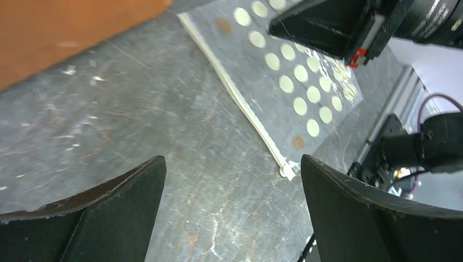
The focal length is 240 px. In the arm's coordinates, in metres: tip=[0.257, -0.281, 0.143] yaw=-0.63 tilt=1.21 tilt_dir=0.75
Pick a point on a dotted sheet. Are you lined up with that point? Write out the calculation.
Dotted sheet: pixel (296, 85)
Going straight down, the gripper lands at: (178, 178)
Error right in the picture: about 0.183 m
Error up in the picture: about 0.155 m
Picture right, in the arm's axes = (cos(yaw), sin(yaw)) = (cos(-0.63), sin(-0.63)) = (0.808, -0.589)
Picture up, in the arm's axes = (-sin(yaw), cos(yaw)) = (0.589, 0.808)
Move = error right * picture right + error up * picture up = 0.183 * (0.808, -0.589) + 0.155 * (0.589, 0.808) = (0.239, 0.017) m
Target = tip + move = (0.257, -0.281) + (0.239, 0.017) = (0.496, -0.264) m
Length of the move = sqrt(0.239^2 + 0.017^2) = 0.240 m
Lined up (within 0.02 m)? 0.240 >= 0.02, so no
